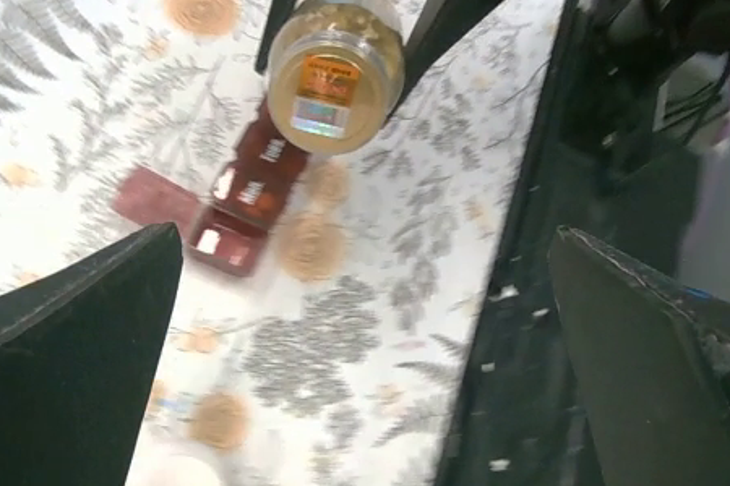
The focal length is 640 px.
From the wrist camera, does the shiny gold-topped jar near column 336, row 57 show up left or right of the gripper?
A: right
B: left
B

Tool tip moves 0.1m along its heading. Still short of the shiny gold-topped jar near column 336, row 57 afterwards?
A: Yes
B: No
B

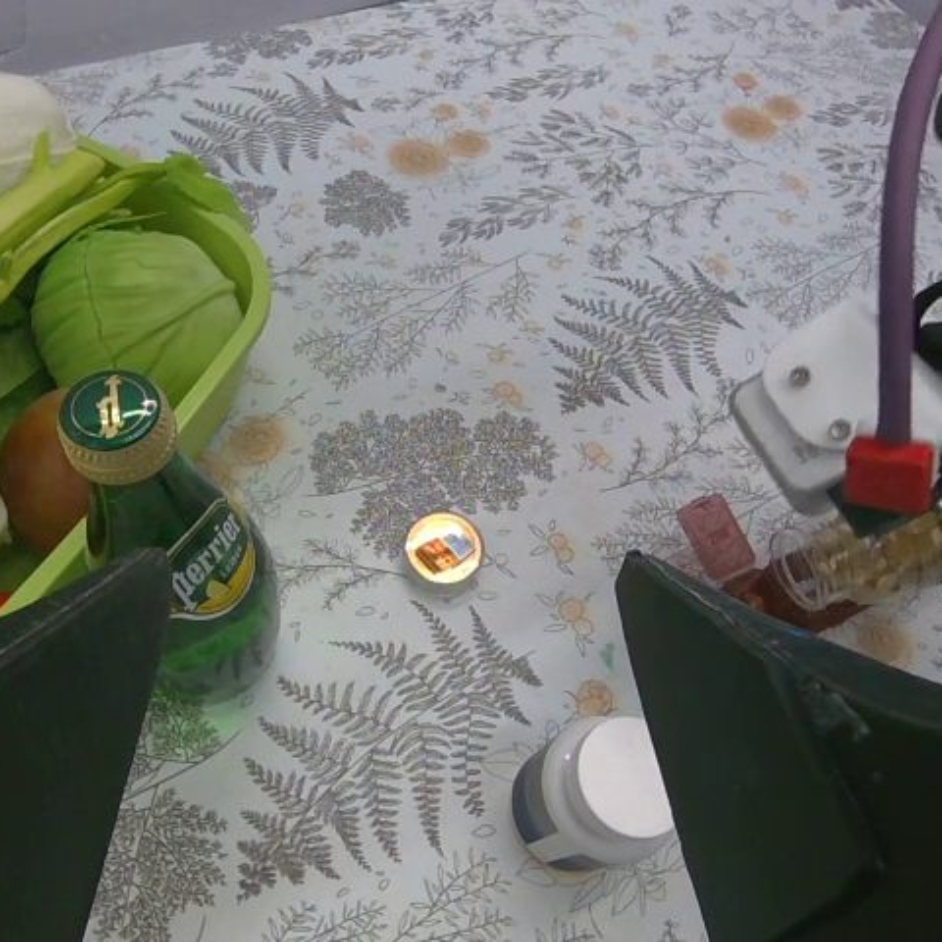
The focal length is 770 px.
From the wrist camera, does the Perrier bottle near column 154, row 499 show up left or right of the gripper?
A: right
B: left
B

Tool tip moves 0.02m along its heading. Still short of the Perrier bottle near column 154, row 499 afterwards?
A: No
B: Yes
B

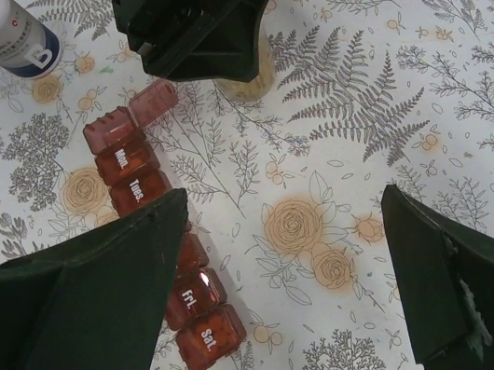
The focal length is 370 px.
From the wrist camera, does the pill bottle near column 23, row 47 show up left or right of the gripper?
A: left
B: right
A

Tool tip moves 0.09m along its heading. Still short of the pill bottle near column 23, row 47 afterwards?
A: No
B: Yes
B

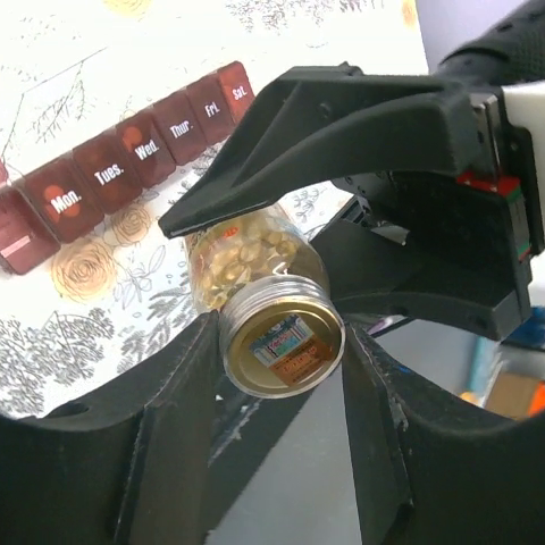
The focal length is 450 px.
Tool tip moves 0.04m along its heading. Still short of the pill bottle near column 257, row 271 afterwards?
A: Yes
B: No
B

